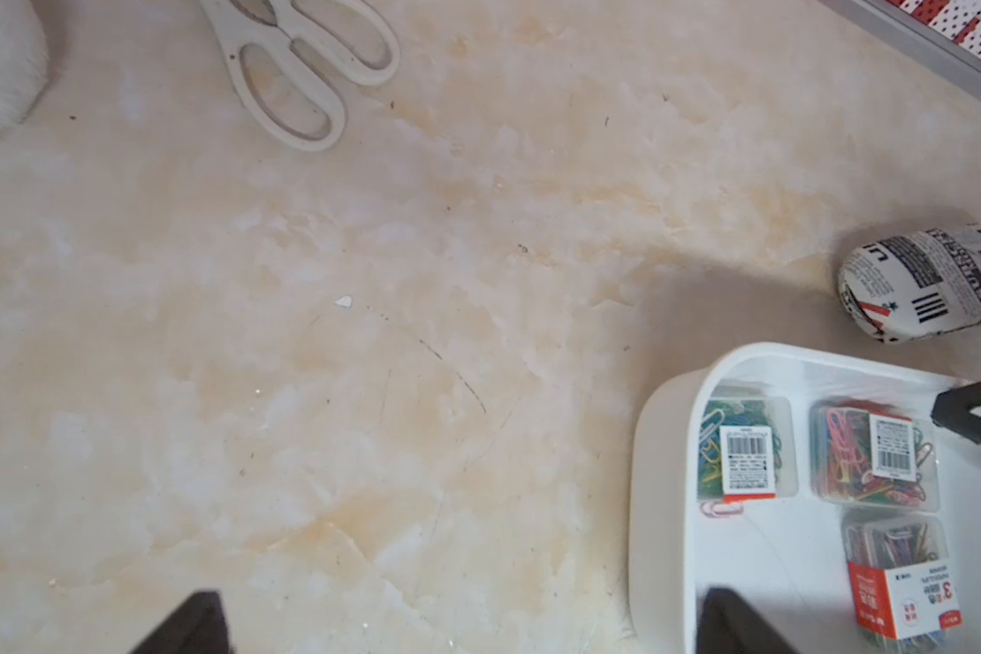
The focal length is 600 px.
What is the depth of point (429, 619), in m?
0.27
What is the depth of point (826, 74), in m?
0.42
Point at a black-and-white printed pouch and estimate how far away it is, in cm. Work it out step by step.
Position in the image: (933, 284)
Edges: (925, 229), (945, 333)
Apparent span = sqrt((945 - 925)**2 + (333 - 229)**2) = 106 px
Real span ~ 6.6 cm
Distance = focal length * real span / apparent span = 600 * 6.6 / 106 = 37.4 cm
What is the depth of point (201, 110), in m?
0.28
